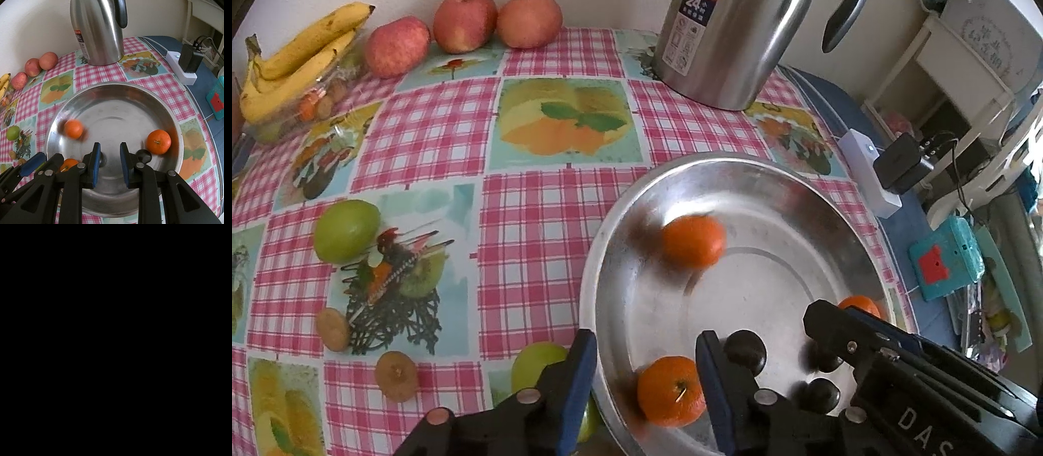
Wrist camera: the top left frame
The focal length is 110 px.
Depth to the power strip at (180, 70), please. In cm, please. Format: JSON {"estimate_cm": 20.7}
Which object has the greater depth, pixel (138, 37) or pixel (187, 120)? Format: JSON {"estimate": "pixel (138, 37)"}
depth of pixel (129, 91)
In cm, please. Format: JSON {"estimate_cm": 19.6}
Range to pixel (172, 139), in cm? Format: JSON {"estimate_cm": 14.5}
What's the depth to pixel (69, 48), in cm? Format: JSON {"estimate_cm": 34.2}
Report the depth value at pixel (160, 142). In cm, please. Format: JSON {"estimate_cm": 13.6}
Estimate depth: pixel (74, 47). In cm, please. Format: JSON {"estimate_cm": 34.4}
